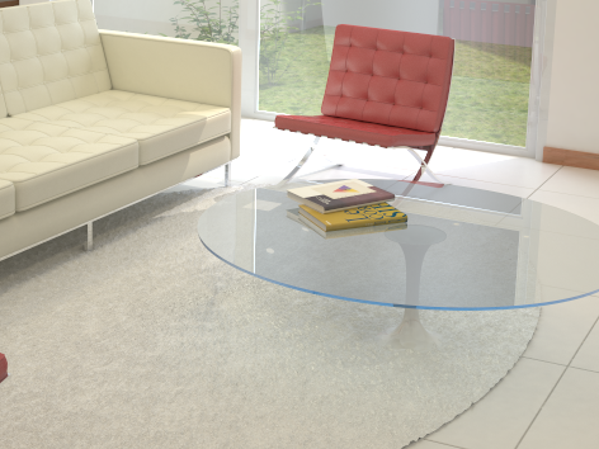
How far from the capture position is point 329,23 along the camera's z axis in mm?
7010

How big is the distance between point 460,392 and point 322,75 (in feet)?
12.3

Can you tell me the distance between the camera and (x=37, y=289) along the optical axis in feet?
14.8

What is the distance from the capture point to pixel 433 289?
11.4 ft

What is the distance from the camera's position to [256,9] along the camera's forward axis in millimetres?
7215

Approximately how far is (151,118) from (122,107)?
27 cm

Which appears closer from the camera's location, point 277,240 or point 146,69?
point 277,240

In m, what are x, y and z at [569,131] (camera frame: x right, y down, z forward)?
(1.57, -0.53, 6.41)

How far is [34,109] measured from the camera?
216 inches

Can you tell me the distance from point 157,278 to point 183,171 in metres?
0.90

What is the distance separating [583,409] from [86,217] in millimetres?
2241

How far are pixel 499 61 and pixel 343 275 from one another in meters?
3.36

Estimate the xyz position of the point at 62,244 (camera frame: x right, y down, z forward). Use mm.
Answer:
(-1011, 76, 5011)

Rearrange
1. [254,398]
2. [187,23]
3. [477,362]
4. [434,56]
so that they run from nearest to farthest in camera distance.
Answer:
[254,398], [477,362], [434,56], [187,23]

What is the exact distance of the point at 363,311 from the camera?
4.34 m

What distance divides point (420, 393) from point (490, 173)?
111 inches

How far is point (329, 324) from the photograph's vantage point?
422cm

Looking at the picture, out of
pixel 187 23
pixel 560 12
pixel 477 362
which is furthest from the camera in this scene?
pixel 187 23

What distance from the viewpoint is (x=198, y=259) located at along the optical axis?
486cm

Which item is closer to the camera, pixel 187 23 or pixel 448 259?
pixel 448 259

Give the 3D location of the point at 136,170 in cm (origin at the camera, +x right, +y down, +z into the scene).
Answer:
(-72, -24, 509)

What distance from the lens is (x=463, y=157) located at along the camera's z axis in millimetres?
6590

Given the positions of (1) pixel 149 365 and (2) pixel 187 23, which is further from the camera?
(2) pixel 187 23
